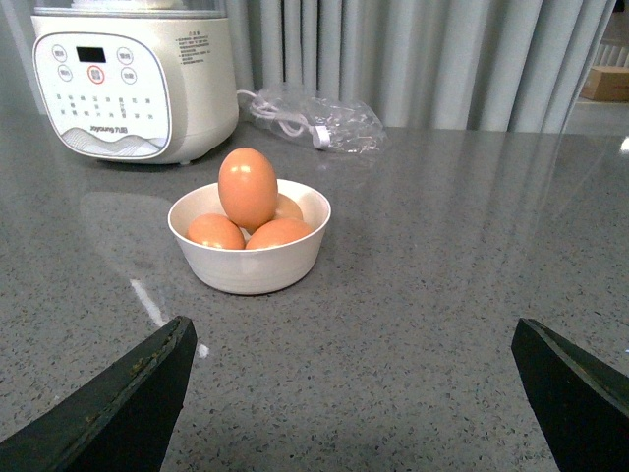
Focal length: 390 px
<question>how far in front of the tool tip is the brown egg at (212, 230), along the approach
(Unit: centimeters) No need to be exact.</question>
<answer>16</answer>
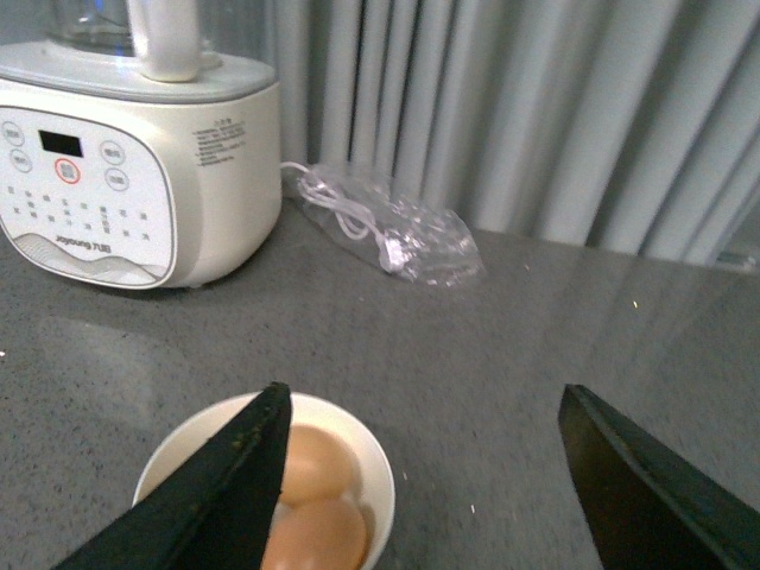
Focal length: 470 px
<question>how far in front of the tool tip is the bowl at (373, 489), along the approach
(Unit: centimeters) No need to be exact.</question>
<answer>8</answer>
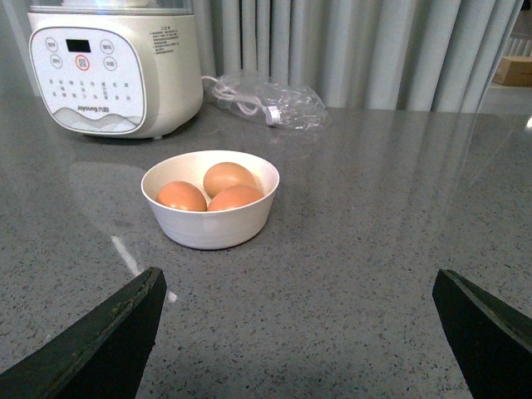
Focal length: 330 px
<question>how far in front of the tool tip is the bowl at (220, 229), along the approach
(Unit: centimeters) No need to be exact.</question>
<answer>14</answer>
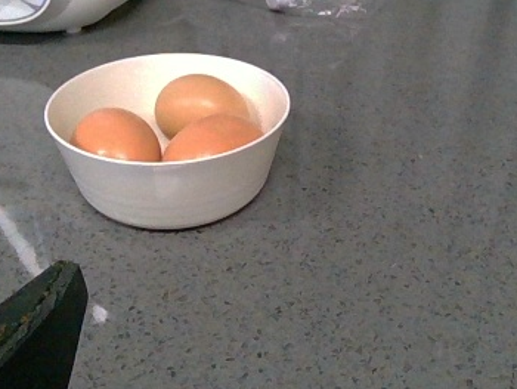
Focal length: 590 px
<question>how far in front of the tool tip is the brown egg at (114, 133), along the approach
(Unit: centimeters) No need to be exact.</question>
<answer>16</answer>
